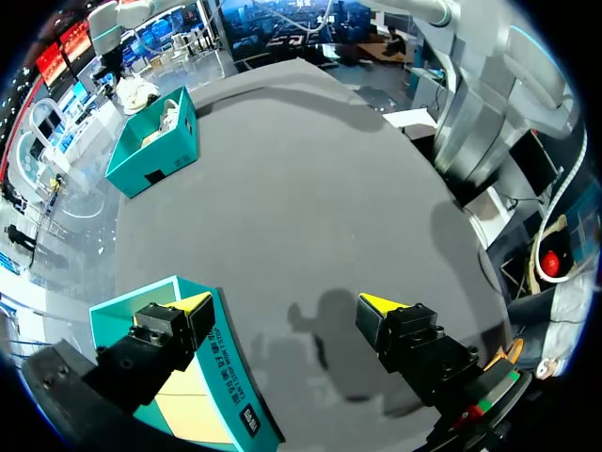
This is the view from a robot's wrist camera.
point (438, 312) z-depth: 301 mm
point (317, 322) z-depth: 330 mm
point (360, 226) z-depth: 398 mm
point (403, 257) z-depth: 360 mm
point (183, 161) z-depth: 515 mm
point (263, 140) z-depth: 534 mm
